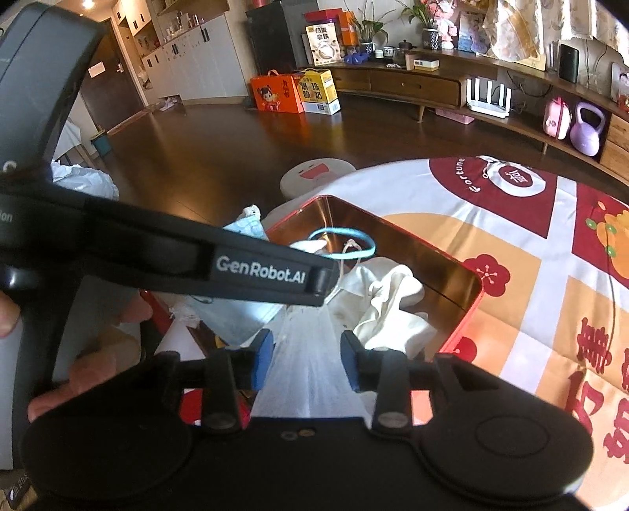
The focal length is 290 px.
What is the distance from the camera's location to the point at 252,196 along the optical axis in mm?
1379

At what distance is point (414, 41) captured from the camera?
135.2 centimetres

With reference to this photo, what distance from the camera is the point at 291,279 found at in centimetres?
9.2

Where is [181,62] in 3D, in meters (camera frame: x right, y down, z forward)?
(-1.503, -2.440, 2.598)

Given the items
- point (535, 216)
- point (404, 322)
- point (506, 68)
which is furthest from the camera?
point (506, 68)

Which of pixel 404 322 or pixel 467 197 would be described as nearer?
pixel 404 322

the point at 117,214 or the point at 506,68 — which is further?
the point at 506,68

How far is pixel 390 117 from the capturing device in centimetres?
165.1

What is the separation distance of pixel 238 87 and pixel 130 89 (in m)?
2.877

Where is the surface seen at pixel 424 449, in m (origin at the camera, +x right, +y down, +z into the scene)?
(0.022, 0.035, 0.045)

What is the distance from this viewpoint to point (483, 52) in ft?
3.515

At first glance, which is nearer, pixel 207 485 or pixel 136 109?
pixel 207 485

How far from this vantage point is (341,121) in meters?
1.734

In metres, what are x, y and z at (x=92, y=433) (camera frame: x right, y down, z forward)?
(-0.045, 0.035, 0.042)

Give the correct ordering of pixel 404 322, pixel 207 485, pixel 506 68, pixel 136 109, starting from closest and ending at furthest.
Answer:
pixel 207 485 < pixel 404 322 < pixel 506 68 < pixel 136 109

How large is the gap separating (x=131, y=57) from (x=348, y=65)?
4.116 m

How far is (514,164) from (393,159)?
1039mm

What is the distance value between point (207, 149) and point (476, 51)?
6.253 feet

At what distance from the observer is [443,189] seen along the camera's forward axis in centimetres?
35.5

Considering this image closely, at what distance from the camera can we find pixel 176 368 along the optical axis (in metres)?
0.078

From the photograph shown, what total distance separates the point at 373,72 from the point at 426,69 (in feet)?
1.106

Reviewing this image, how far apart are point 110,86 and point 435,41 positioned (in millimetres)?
4781

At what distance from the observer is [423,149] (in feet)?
4.406
